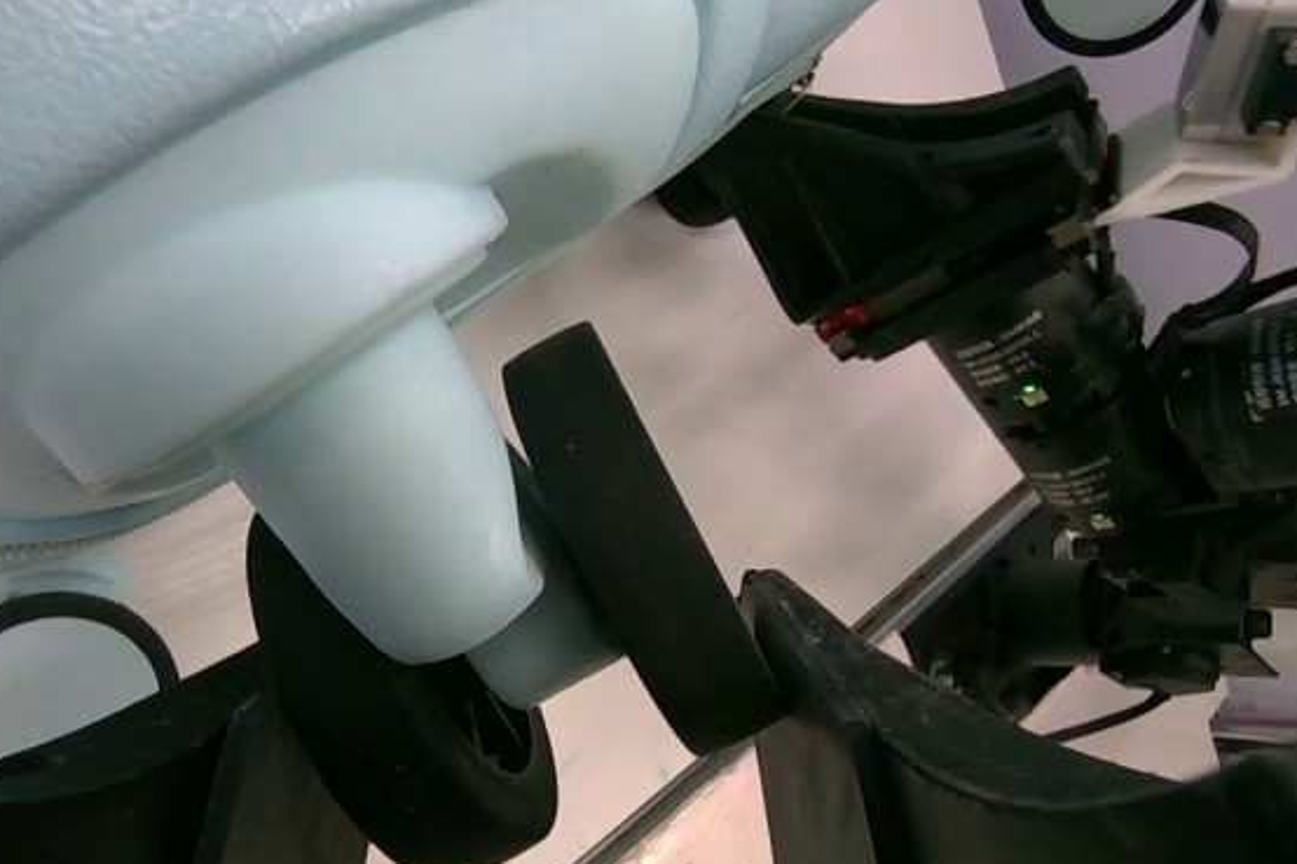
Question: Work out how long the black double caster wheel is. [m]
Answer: 0.050

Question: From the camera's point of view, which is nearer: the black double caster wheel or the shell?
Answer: shell

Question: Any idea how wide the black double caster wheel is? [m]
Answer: 0.013

